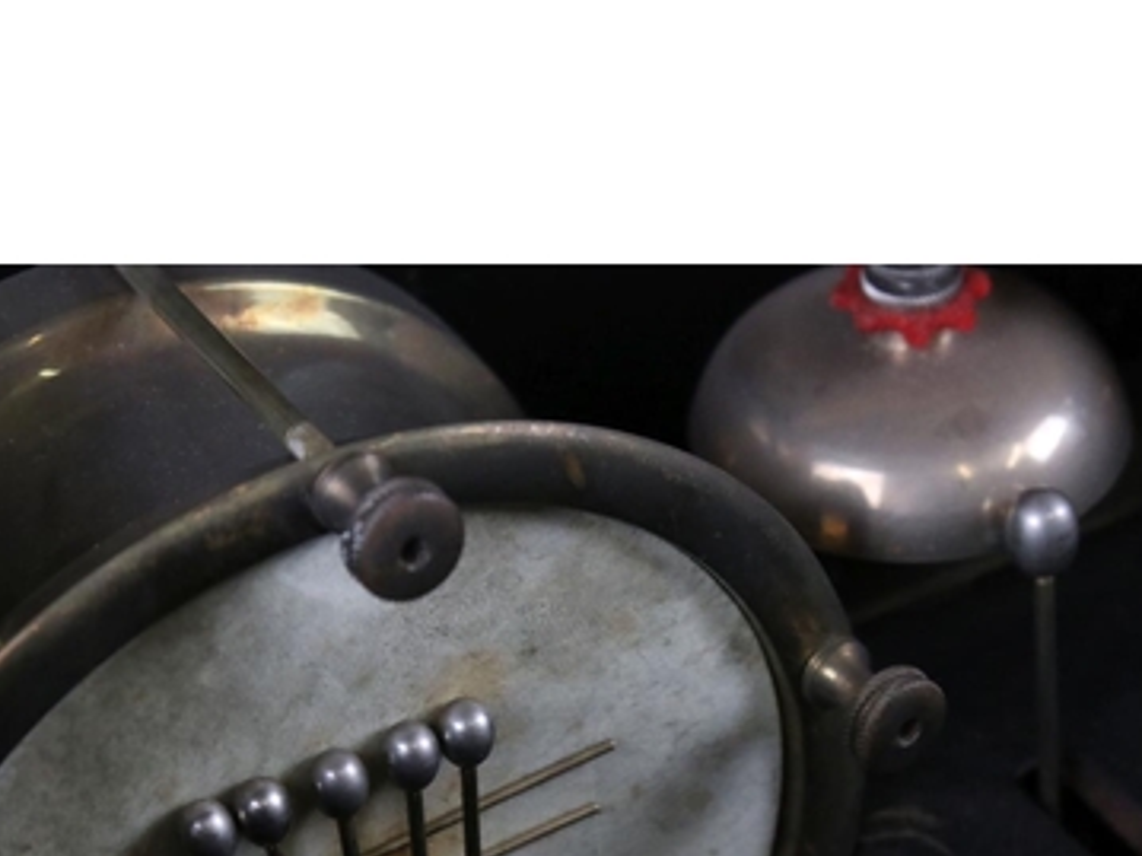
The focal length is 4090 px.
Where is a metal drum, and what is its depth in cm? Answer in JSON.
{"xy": [300, 755], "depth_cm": 44.5}
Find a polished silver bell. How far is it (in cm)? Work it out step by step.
Pixel: (911, 408)
Opposite edges: (695, 405), (1127, 412)
Size in pixels = sqrt((1127 - 695)^2 + (412 - 405)^2) = 432 px
Real size ≈ 5.3 cm
Distance = focal length * real size / size in pixels = 4090 * 5.3 / 432 = 50.2 cm
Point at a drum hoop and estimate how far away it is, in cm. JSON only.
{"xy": [469, 478], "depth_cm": 42.9}
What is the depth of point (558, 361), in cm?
54.7
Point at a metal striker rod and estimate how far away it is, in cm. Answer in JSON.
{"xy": [345, 806], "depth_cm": 44.2}
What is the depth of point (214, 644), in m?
0.430
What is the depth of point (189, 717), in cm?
43.4
